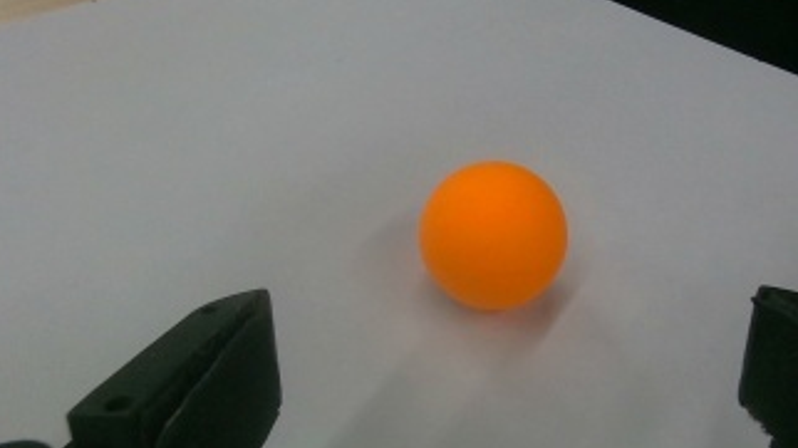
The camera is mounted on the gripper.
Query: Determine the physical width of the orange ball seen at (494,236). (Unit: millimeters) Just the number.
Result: 37
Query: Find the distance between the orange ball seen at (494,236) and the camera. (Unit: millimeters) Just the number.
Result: 129
